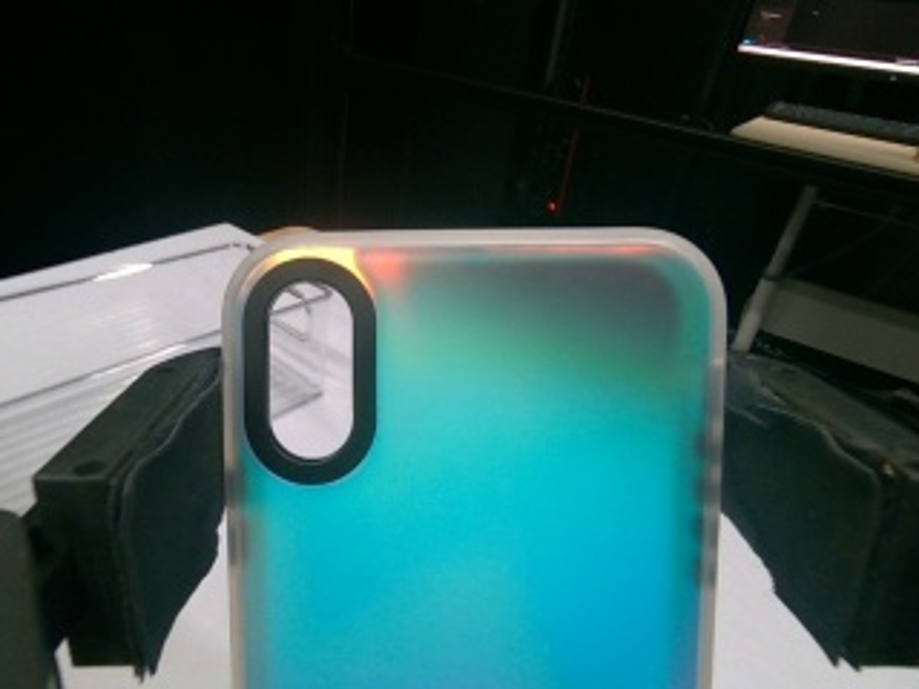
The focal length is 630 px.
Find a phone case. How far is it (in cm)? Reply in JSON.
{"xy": [475, 552], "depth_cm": 8.5}
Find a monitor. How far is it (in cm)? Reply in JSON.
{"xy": [894, 35], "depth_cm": 122.5}
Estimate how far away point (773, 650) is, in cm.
27.4
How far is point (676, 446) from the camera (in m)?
0.083
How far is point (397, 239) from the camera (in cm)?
8.2
